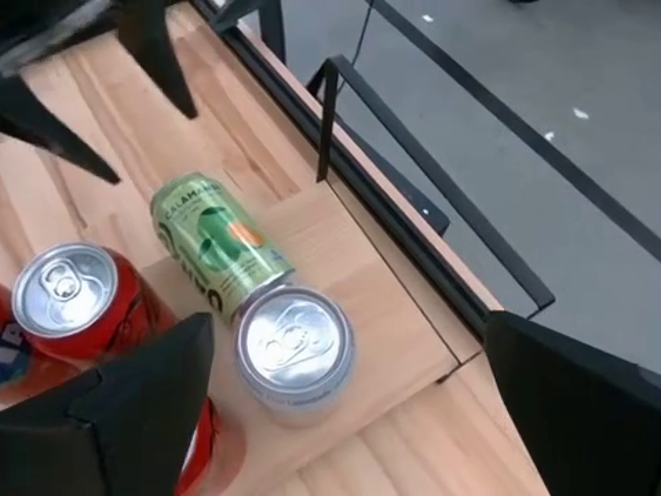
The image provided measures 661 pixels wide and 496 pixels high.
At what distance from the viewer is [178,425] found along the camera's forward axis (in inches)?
3.29

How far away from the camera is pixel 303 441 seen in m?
0.315

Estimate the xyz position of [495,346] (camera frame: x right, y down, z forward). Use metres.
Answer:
(0.038, 0.023, 0.105)

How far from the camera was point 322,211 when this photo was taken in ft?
1.319

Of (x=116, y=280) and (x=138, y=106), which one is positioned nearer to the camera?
(x=116, y=280)

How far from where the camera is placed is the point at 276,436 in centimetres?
31.6

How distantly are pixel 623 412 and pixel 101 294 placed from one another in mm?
231

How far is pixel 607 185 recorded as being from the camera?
1527 millimetres

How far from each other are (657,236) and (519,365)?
5.506 feet

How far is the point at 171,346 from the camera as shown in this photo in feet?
0.271

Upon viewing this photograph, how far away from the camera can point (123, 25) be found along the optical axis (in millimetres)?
278

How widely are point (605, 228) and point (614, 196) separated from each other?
0.451 ft

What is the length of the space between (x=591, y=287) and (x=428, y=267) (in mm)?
1179

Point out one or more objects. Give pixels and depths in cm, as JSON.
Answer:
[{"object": "silver can", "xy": [294, 343], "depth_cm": 22.4}]

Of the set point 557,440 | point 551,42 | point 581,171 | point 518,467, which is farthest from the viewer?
point 551,42

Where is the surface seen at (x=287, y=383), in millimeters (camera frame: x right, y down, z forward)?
(-22, 67, 219)

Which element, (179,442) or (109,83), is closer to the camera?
(179,442)

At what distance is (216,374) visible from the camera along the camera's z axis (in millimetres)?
333
